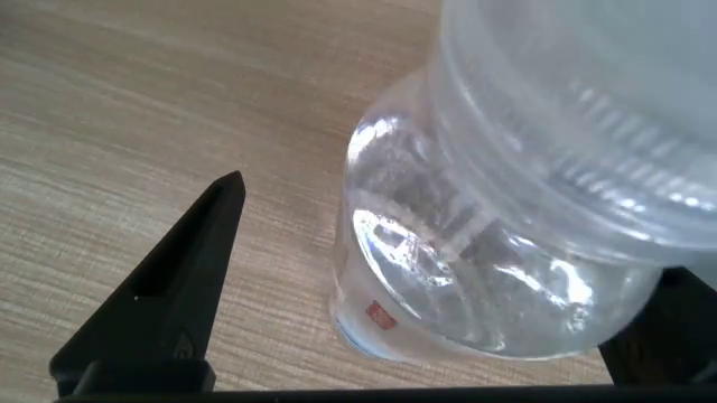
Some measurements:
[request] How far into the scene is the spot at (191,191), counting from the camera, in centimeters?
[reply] 21.9 centimeters
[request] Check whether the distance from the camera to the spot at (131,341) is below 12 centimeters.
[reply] yes
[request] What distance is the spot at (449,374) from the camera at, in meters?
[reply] 0.200 meters
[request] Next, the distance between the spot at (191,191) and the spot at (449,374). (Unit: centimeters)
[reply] 18.3 centimeters
